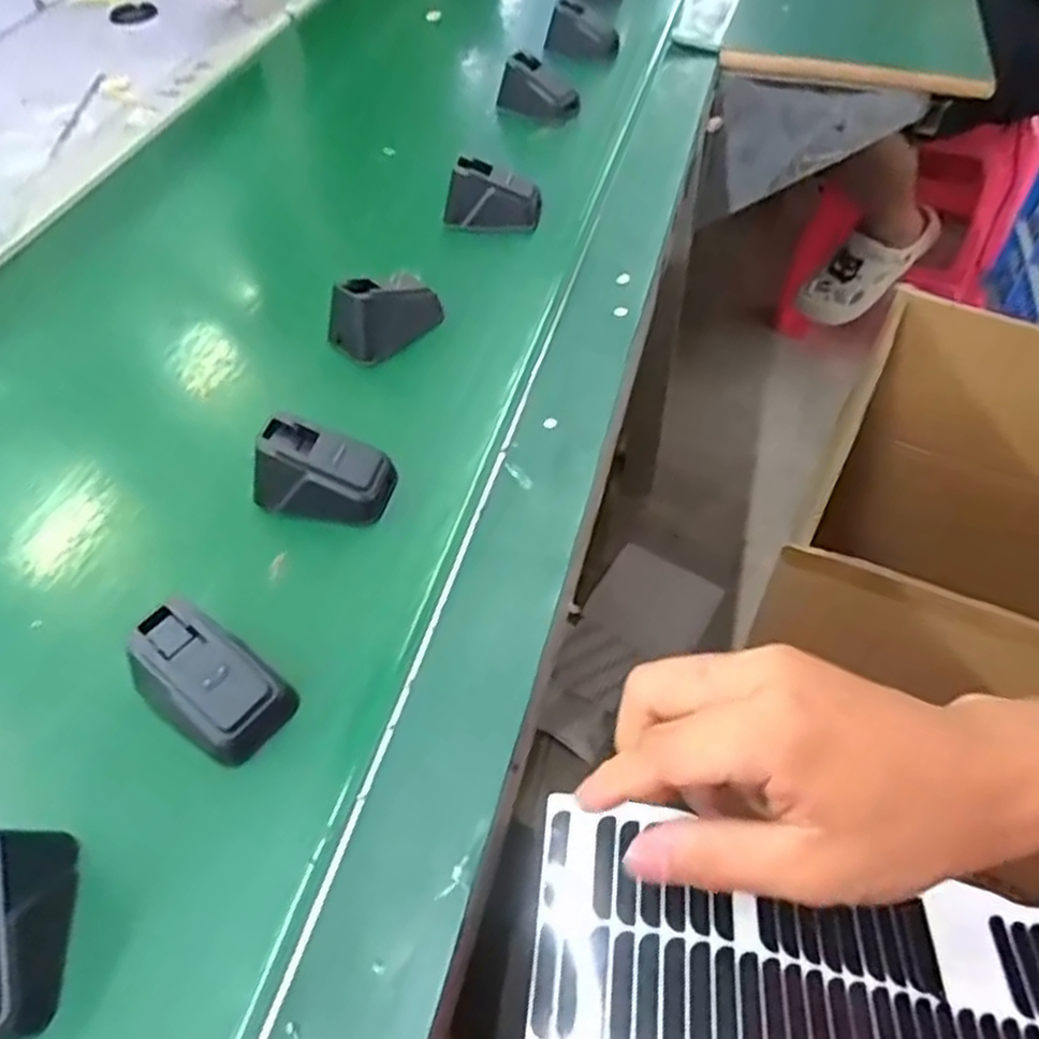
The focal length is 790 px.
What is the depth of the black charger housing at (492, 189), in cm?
57.5
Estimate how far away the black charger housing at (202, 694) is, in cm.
32.9
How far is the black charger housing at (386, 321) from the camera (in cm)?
49.3
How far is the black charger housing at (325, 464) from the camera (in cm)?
40.5
